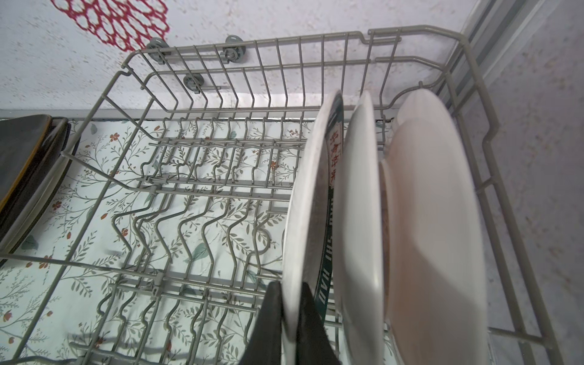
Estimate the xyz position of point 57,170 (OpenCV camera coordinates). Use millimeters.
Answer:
(-352, -10, 309)

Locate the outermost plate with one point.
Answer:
(303, 195)

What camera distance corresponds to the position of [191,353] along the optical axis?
0.205 metres

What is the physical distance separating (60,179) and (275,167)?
0.332 meters

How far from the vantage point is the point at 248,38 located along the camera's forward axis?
283mm

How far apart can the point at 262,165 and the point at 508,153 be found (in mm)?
277

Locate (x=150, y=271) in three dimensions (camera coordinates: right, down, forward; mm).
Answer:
(-169, 106, 247)

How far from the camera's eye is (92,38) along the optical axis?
0.313 meters

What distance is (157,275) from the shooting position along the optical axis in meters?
0.243

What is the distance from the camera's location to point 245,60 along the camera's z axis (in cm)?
30.4

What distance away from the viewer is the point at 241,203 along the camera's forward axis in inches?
10.64

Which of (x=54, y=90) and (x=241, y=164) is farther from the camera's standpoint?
(x=54, y=90)

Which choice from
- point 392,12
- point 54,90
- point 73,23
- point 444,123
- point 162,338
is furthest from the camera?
point 54,90

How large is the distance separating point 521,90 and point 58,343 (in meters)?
0.551

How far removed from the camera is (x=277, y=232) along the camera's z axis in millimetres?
247

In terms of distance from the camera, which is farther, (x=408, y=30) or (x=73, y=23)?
(x=73, y=23)

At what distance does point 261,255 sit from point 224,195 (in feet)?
0.293

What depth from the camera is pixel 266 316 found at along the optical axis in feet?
0.232
